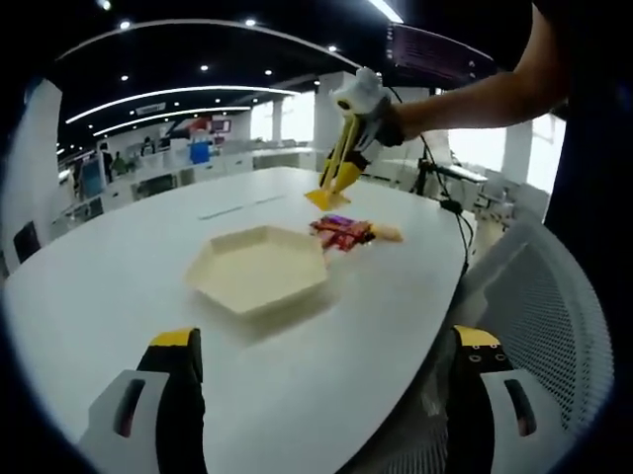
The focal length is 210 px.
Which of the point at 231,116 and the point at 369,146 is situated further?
the point at 231,116

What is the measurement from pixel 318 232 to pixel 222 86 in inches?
216.30

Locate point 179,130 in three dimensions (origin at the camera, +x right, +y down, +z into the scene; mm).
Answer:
(-4077, -3116, 4258)

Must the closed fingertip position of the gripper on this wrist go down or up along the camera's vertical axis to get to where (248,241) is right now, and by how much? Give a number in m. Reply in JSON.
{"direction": "up", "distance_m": 0.049}

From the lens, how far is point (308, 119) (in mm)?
4760

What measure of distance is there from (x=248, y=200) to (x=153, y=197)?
603 mm

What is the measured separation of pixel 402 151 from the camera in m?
4.144

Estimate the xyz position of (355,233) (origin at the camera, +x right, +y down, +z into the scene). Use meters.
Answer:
(0.065, -0.015, 0.424)

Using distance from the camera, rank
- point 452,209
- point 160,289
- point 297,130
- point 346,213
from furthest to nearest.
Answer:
point 297,130 → point 452,209 → point 346,213 → point 160,289

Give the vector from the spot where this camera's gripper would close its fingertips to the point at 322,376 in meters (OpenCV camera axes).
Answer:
(0.002, 0.079, 0.045)

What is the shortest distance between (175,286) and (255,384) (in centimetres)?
20.8

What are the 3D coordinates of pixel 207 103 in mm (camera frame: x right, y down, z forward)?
(-3535, -4183, 4590)

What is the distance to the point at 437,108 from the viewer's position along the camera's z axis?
255mm

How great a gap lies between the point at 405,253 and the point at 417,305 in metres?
0.147

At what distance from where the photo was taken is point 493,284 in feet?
0.795

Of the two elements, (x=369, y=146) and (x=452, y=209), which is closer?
(x=369, y=146)

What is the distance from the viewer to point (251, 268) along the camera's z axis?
31.8cm

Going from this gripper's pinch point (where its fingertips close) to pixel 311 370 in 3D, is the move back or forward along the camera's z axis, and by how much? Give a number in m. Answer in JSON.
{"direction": "forward", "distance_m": 0.051}

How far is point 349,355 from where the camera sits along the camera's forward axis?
7.57 inches

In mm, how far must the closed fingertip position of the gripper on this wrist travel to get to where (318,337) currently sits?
106

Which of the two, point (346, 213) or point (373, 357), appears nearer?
point (373, 357)

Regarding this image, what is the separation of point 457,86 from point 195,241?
3.822ft

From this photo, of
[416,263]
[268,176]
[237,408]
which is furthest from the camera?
[268,176]

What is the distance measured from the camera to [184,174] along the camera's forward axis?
7.149 ft

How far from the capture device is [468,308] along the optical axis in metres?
0.262

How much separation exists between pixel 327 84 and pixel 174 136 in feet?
14.278

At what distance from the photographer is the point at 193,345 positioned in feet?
0.260
